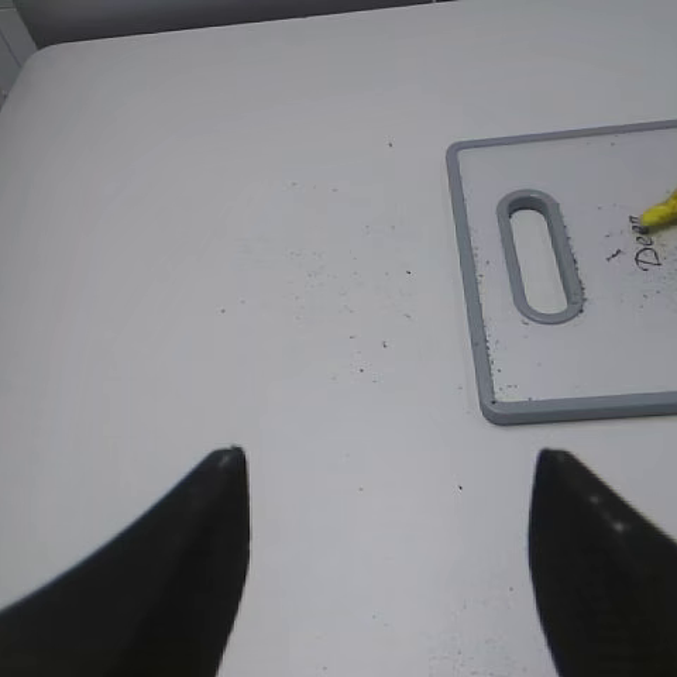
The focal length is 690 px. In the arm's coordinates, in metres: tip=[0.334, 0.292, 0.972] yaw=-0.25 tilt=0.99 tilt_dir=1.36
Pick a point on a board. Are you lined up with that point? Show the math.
Board: pixel (583, 381)
Where the gripper would land if it went straight down: below the picture
Gap right in the picture ≈ 0.097 m
Gap up in the picture ≈ 0.147 m
Picture right, in the arm's axes = (cos(yaw), sin(yaw)) = (cos(-0.25), sin(-0.25)) = (0.969, -0.247)
Picture up, in the arm's axes = (-sin(yaw), cos(yaw)) = (0.247, 0.969)
Move = gap right × picture right + gap up × picture up = 0.097 × (0.969, -0.247) + 0.147 × (0.247, 0.969) = (0.130, 0.118) m
New position = tip + move = (0.334, 0.292) + (0.130, 0.118) = (0.464, 0.410) m
Distance to move = √(0.130² + 0.118²) = 0.176 m
Lined up (within 0.02 m)? 0.176 ≥ 0.02, so no
